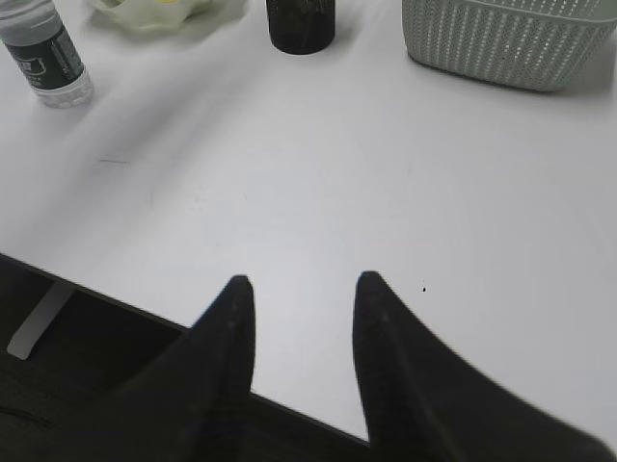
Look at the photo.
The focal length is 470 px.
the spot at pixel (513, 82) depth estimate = 46.2 centimeters
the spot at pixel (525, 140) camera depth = 42.9 centimeters
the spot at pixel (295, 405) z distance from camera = 30.6 centimeters
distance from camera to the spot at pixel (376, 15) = 55.2 centimeters
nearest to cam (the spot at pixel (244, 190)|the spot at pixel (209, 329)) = the spot at pixel (209, 329)
